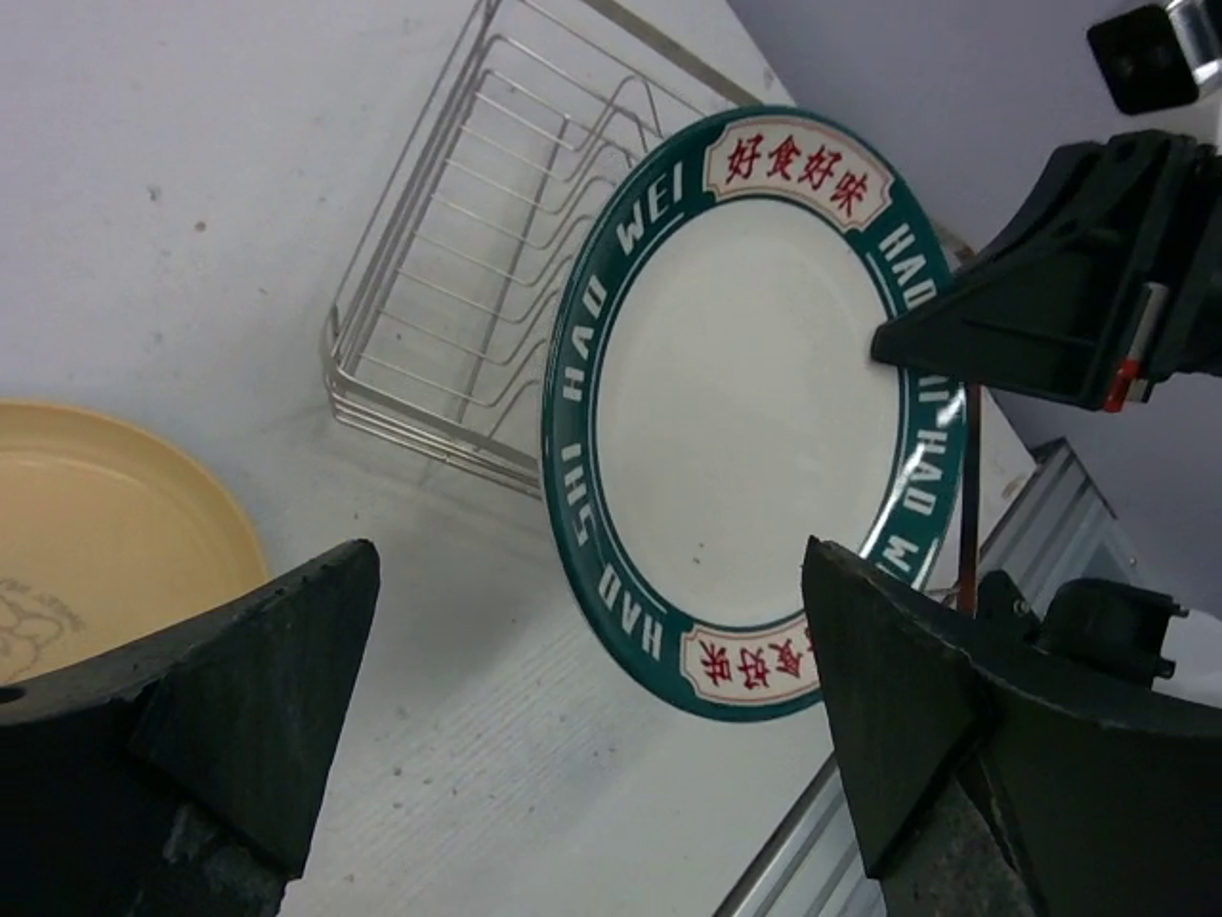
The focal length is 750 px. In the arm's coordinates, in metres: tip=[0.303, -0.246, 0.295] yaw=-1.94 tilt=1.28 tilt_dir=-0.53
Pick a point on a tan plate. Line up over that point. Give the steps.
Tan plate: pixel (125, 539)
Spot straight below the gripper: (350, 702)
Gap right in the picture ≈ -0.110 m
Gap up in the picture ≈ 0.063 m
Picture right, in the arm's axes = (cos(yaw), sin(yaw)) = (cos(-1.94), sin(-1.94)) = (-0.361, -0.933)
Picture up, in the arm's axes = (-sin(yaw), cos(yaw)) = (0.933, -0.361)
Move = gap right × picture right + gap up × picture up = -0.110 × (-0.361, -0.933) + 0.063 × (0.933, -0.361) = (0.098, 0.080) m
New position = tip + move = (0.303, -0.246) + (0.098, 0.080) = (0.401, -0.166) m
Distance to move = √(0.098² + 0.080²) = 0.127 m
Lined up to begin with (within 0.02 m)? 0.127 ≥ 0.02, so no
